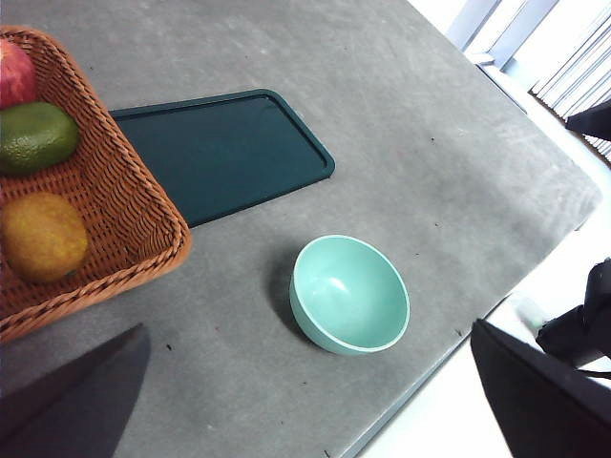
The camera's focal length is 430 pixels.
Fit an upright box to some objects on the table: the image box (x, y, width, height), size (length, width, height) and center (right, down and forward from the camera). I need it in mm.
1. mint green bowl: [290, 235, 120, 119], [118, 117, 51], [35, 71, 425] mm

